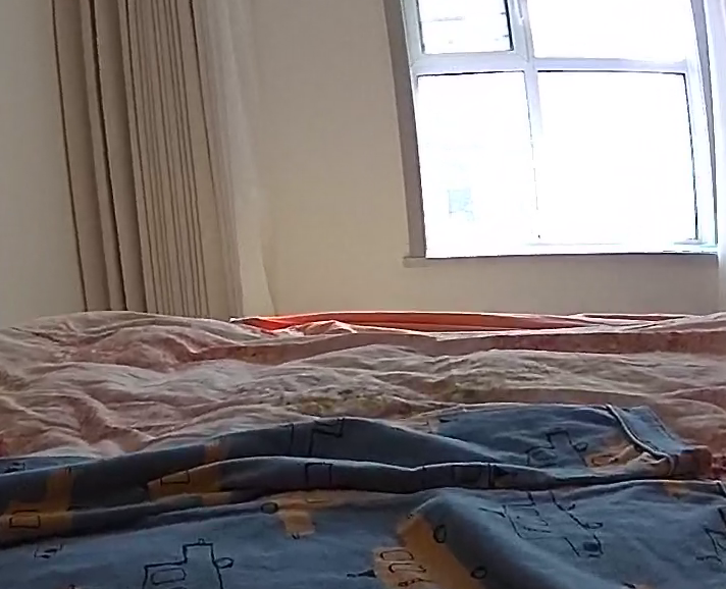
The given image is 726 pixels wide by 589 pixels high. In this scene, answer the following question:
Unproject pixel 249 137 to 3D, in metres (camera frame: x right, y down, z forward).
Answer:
(-0.431, -0.632, 2.966)

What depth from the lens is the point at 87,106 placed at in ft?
9.77

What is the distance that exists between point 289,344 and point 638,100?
3.16 m

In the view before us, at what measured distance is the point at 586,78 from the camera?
3.52 metres

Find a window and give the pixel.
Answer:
[554,92]

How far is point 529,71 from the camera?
3.54 m

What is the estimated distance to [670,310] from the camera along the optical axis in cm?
290.0

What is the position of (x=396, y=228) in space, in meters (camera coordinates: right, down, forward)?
(0.133, -0.262, 3.027)

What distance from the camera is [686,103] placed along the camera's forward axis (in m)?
3.46

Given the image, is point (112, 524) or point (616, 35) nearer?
point (112, 524)

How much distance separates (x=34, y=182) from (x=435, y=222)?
1.62 meters

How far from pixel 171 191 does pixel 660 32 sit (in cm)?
246.2

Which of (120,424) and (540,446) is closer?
(540,446)

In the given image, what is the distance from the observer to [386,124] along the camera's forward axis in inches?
118.32

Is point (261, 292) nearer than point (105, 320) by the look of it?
No

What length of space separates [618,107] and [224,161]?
6.263ft

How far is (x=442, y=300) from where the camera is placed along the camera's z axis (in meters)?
3.02

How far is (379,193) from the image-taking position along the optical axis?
3026mm
